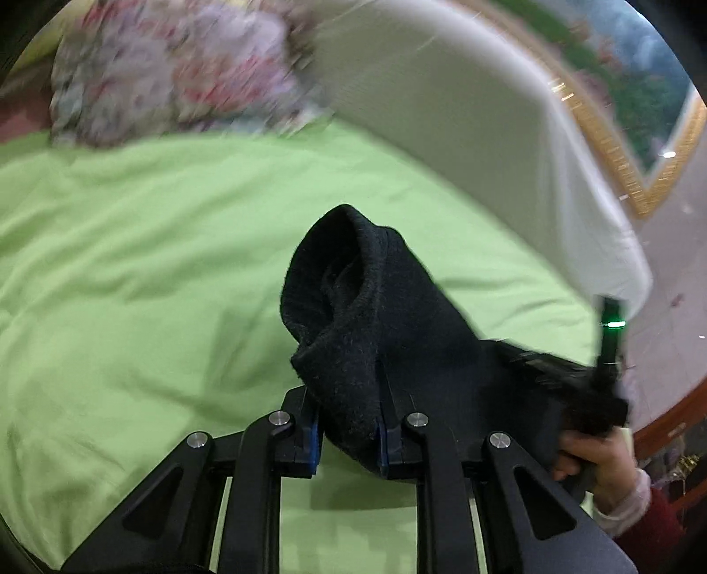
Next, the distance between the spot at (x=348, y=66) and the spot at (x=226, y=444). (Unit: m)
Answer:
0.561 m
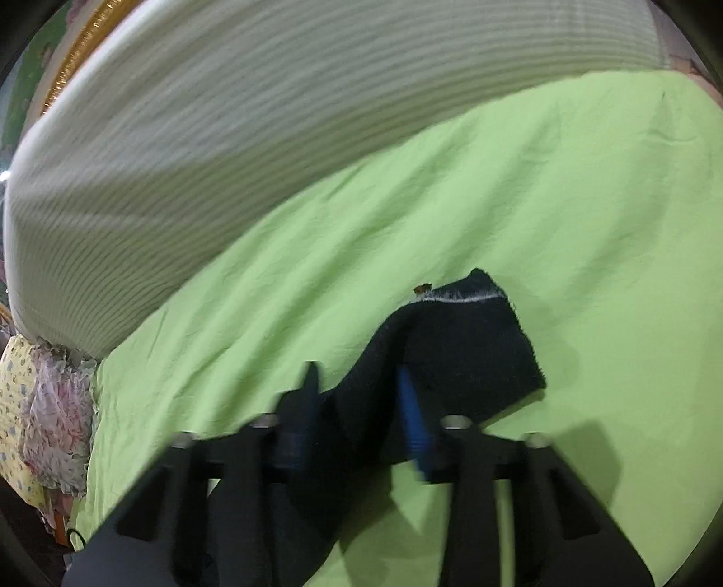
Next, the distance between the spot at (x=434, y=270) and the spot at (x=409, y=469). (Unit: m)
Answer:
0.101 m
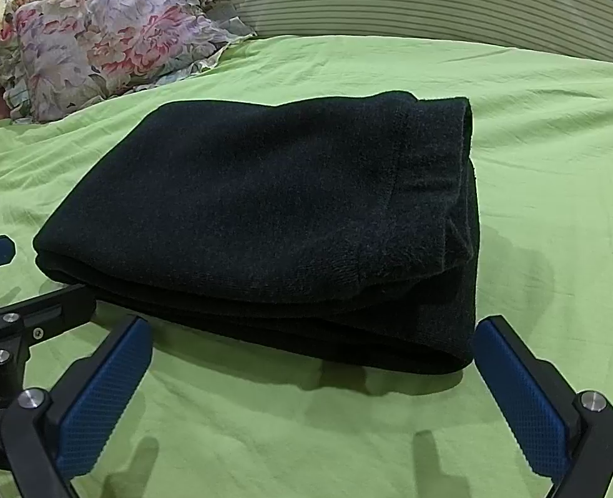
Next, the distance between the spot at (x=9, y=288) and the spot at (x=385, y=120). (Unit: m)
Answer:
0.286 m
